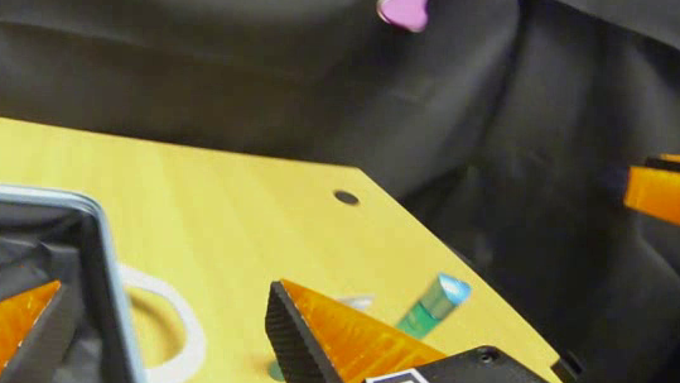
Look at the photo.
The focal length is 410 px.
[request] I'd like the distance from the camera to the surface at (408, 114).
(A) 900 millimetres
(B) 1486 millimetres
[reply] A
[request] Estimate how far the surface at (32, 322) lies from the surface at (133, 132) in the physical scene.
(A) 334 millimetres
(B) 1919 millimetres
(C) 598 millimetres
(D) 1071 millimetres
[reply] C
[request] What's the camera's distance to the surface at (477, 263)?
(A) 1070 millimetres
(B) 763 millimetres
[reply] A
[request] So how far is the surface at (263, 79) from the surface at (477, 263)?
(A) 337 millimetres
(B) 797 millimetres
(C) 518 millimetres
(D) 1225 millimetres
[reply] B
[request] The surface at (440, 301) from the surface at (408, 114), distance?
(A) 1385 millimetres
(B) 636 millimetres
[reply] B
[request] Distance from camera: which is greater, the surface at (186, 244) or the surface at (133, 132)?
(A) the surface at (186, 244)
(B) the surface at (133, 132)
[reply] B
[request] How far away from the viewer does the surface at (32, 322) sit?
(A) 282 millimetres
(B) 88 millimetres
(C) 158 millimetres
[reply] B
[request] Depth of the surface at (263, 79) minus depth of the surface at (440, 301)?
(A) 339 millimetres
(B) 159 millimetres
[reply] A
